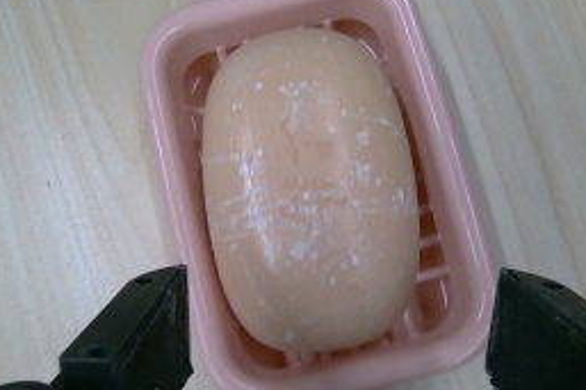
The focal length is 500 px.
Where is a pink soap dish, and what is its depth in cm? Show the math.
Pixel: (277, 382)
Edges: (174, 223), (458, 152)
Apparent size = sqrt((458 - 174)^2 + (223 - 152)^2) = 293 px
True size ≈ 8.0 cm
Distance = focal length * true size / apparent size = 500 * 8.0 / 293 = 13.7 cm
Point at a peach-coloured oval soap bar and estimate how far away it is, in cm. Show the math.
Pixel: (311, 181)
Edges: (289, 30), (329, 349)
Apparent size = sqrt((329 - 289)^2 + (349 - 30)^2) = 321 px
True size ≈ 8.6 cm
Distance = focal length * true size / apparent size = 500 * 8.6 / 321 = 13.4 cm
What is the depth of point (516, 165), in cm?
16.7
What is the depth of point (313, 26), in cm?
14.7
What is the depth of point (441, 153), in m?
0.136
